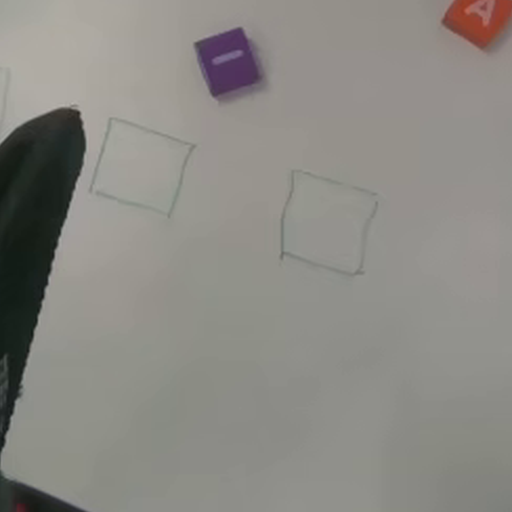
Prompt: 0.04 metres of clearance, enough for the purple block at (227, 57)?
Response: Yes

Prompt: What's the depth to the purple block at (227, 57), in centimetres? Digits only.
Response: 38.5

